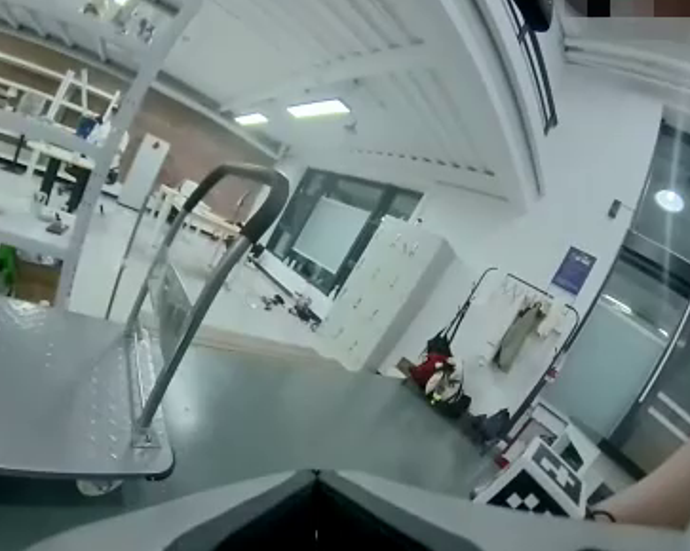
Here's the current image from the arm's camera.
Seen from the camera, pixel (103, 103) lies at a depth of 3.983 m.
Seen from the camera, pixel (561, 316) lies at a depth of 2.412 m.
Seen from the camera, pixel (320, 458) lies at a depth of 1.080 m.
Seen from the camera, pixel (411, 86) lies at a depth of 2.697 m.
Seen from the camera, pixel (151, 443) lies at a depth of 0.501 m.
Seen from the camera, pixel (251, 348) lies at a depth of 2.088 m.
